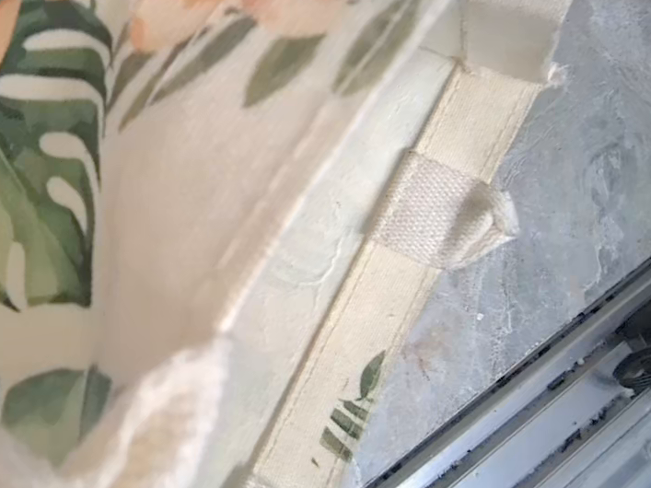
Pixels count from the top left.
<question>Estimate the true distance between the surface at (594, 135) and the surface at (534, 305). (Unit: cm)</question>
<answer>About 13.5 cm</answer>
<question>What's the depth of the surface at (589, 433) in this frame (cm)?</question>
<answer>About 47.6 cm</answer>
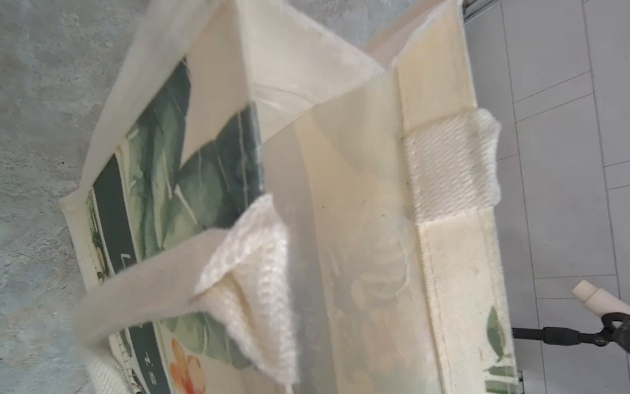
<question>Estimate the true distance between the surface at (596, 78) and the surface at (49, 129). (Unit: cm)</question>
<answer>About 85.0 cm</answer>
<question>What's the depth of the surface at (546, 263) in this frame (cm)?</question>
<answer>About 70.2 cm</answer>
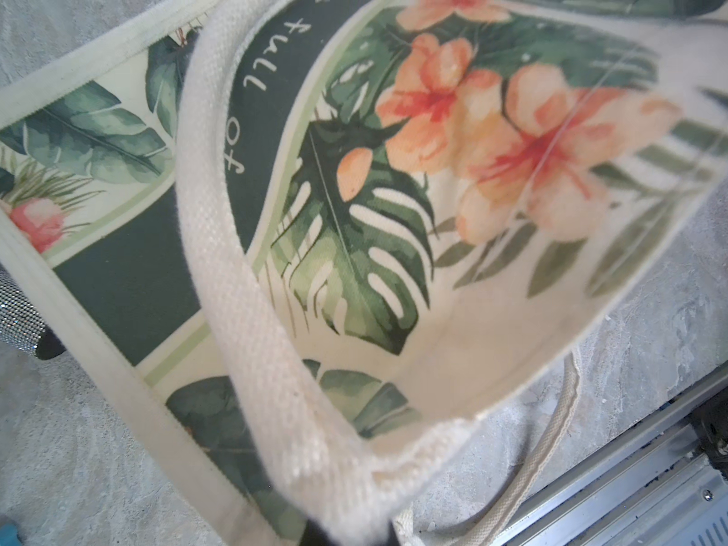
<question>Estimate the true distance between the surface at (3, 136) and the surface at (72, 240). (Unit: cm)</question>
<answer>About 7.5 cm</answer>
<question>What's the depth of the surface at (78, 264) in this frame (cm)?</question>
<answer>About 15.4 cm</answer>
